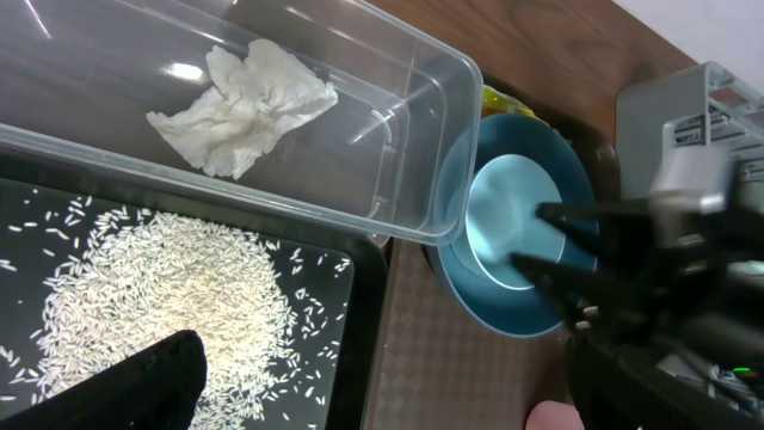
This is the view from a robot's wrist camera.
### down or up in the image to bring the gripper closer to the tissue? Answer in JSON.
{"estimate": "up"}

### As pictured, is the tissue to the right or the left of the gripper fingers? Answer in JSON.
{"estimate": "left"}

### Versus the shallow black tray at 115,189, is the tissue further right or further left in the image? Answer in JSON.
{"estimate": "right"}

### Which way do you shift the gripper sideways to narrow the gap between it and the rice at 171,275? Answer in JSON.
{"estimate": "left"}

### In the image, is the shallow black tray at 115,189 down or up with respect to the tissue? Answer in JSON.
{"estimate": "down"}

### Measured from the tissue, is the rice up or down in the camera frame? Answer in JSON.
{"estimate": "down"}

